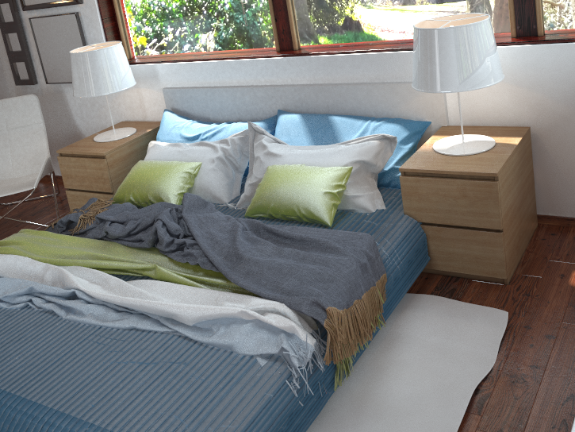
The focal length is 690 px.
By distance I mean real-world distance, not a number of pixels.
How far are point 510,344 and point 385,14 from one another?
5.92ft

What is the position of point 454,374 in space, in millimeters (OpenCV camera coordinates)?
(582, 544, 2591)

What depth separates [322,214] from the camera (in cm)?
314

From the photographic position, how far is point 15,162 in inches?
186

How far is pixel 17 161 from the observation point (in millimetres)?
4725

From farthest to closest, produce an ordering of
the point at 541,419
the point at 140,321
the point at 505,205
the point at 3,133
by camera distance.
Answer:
the point at 3,133
the point at 505,205
the point at 140,321
the point at 541,419

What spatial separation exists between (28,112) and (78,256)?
204cm

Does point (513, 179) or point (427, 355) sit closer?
point (427, 355)

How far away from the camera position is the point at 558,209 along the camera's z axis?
348cm

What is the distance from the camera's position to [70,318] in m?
2.73

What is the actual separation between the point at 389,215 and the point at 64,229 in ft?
5.35

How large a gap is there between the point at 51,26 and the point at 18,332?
274cm

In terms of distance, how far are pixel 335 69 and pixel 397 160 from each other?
679 millimetres

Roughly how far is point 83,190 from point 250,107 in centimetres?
119

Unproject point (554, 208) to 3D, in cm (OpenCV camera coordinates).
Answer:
(130, -5, 349)

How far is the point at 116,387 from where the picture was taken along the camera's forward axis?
231 centimetres

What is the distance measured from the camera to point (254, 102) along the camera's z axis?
4.09 meters

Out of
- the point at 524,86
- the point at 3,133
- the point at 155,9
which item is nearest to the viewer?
the point at 524,86

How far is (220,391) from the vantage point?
2.22 meters

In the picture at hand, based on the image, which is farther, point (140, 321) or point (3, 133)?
point (3, 133)

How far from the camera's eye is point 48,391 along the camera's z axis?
2.35 m

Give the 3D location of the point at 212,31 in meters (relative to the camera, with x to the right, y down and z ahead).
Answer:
(-0.47, -1.16, 4.24)
